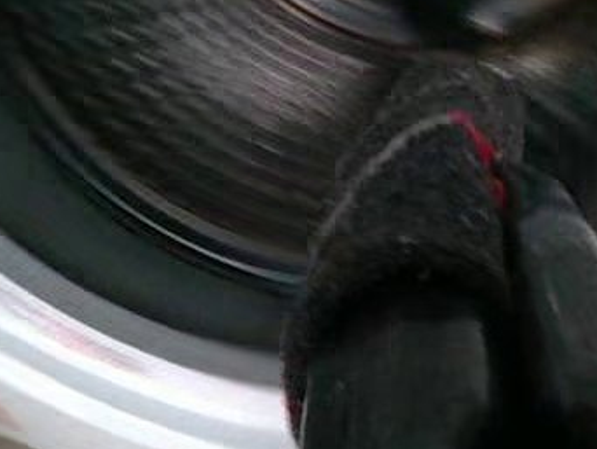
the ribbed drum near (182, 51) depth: 23 in
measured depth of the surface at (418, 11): 27 in
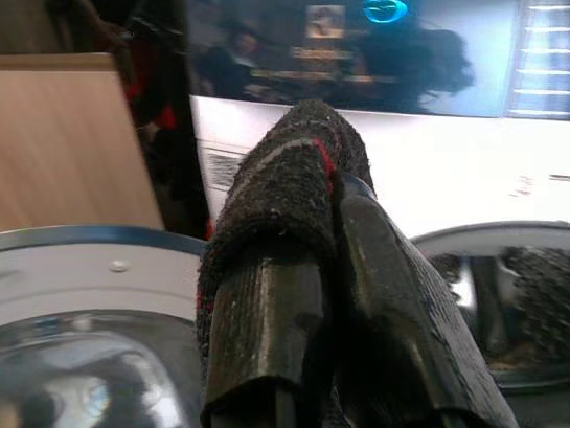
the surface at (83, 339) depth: 14 in
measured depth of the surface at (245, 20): 11 in
